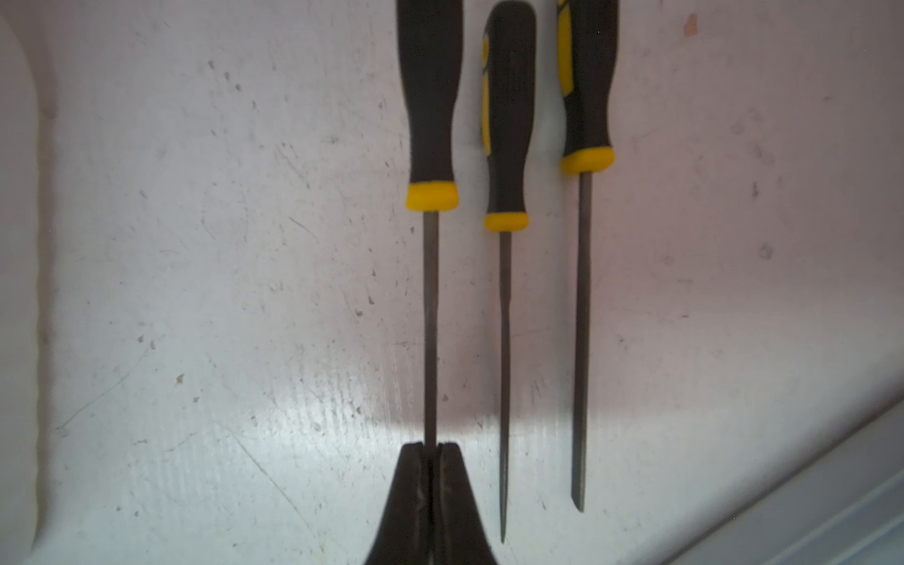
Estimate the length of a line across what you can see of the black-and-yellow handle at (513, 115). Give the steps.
Actual size ≈ 1.5 cm
Opposite edges: (482, 115), (533, 116)
Apparent size = sqrt((533 - 482)^2 + (116 - 115)^2) = 51 px
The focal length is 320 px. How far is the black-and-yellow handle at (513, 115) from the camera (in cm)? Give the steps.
Distance = focal length * actual size / apparent size = 320 * 1.5 / 51 = 9.4 cm
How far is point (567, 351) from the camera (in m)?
0.121
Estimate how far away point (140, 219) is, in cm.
11.7
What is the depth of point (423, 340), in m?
0.121
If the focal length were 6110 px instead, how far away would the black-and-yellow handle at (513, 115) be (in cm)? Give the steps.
Distance = focal length * actual size / apparent size = 6110 * 1.5 / 51 = 179.7 cm
